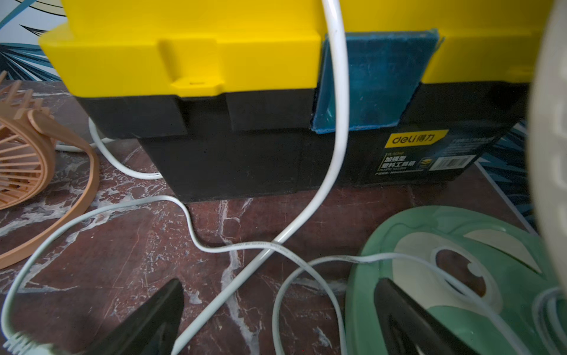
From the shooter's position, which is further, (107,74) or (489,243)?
(489,243)

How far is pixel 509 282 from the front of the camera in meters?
0.145

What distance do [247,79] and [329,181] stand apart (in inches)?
3.19

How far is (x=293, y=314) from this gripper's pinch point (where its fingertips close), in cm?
8.5

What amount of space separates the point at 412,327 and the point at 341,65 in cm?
10.7

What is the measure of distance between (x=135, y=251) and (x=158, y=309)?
0.146 meters

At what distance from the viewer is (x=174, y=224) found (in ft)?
0.683

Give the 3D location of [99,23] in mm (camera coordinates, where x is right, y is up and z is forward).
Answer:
(-88, 69, 97)

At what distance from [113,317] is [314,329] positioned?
6.27 inches

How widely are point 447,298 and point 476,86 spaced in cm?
13.7

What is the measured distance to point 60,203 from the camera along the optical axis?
8.72 inches

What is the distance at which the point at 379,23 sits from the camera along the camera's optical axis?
107mm

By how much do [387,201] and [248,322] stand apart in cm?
18.3

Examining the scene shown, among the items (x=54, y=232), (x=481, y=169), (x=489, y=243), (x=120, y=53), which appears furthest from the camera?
(x=481, y=169)

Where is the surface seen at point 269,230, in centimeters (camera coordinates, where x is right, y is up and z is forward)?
(-1.0, -5.2, 20.5)

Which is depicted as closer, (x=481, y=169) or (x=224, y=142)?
(x=224, y=142)

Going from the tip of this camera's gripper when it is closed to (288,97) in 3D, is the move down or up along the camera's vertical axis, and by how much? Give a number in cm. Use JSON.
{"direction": "up", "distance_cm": 9.5}

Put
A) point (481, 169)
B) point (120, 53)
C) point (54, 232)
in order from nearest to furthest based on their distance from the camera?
point (120, 53), point (54, 232), point (481, 169)

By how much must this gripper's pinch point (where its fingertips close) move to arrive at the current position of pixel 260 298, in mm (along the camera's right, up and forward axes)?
(-16, -46, 72)

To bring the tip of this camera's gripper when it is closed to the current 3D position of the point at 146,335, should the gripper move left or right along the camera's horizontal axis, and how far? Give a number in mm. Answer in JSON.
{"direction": "left", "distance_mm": 49}

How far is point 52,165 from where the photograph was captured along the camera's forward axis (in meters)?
0.199

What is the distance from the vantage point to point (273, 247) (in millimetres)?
165

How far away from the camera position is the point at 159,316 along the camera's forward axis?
78mm

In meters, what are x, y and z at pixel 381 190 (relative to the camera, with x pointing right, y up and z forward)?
(0.123, -0.017, 0.237)

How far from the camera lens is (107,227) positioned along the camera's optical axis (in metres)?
0.205

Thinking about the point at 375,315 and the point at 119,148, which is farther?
the point at 119,148

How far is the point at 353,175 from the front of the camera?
212 mm
